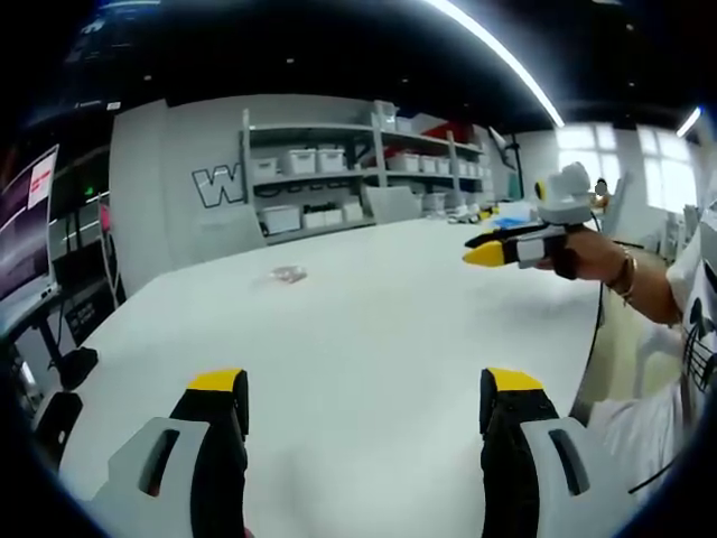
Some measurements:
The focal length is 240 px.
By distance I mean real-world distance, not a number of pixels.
<question>What is the direct line distance between the spot at pixel 494,184 and the spot at pixel 308,314?</question>
<answer>553.9 cm</answer>
<question>What is the direct line distance between the spot at pixel 202,251 and the spot at pixel 391,223?</question>
<answer>115.9 cm</answer>
<question>What is the direct line distance between the spot at pixel 306,141 and the spot at pixel 512,445?</question>
<answer>310.5 cm</answer>
<question>Compared to the spot at pixel 308,314, how much farther from the lens is the spot at pixel 446,263?</question>
<answer>15.4 cm</answer>
<question>Estimate depth: the spot at pixel 306,141.</question>
<answer>258.9 cm</answer>
